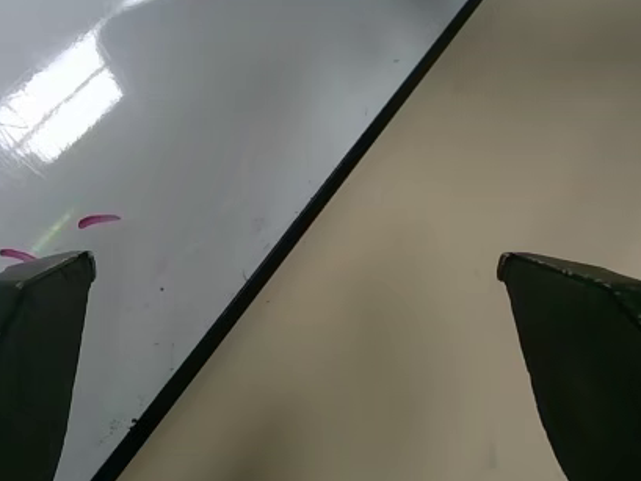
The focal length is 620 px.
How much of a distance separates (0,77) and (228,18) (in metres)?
0.063

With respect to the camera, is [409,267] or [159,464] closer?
[159,464]

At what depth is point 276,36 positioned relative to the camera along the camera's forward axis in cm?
17.5

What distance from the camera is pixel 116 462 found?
0.130m

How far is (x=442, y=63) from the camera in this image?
0.678 feet

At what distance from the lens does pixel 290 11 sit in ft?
0.587

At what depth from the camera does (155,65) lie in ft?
0.506

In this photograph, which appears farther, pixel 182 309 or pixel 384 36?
pixel 384 36

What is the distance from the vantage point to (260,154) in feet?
0.542

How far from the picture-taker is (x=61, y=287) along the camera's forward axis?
0.282 feet

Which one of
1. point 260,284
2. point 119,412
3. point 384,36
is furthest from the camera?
point 384,36

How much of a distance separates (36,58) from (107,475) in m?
0.096

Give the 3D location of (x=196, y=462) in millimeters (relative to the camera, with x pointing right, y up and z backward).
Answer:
(-28, -50, -137)

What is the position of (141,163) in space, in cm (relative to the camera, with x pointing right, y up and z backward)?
(-4.4, 1.9, -14.8)

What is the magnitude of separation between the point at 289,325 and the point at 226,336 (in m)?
0.016

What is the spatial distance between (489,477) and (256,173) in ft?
0.294

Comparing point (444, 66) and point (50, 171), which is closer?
point (50, 171)

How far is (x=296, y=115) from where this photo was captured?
6.82 inches

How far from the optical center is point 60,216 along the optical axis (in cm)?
13.6

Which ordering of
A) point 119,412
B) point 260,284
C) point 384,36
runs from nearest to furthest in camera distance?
1. point 119,412
2. point 260,284
3. point 384,36

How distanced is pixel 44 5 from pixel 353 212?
0.316 feet

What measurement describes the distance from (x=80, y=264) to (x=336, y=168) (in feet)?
0.308

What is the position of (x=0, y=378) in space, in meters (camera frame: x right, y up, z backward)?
(-0.034, -0.015, -0.063)
